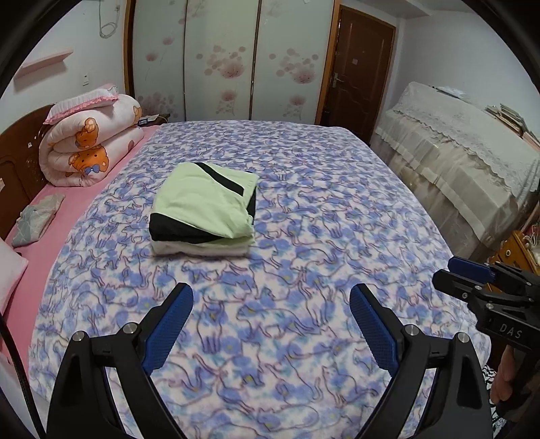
**Tell me how much more distant the spot at (166, 166) is than the blue floral bedspread near (320, 209). No need to be exact.**
approx. 16 centimetres

**For this image, is the spot at (324, 382) less than 60 centimetres away from the camera?**
yes

**In this picture, how far from the camera is the spot at (256, 222)? No need to be exact.**
approx. 64 centimetres

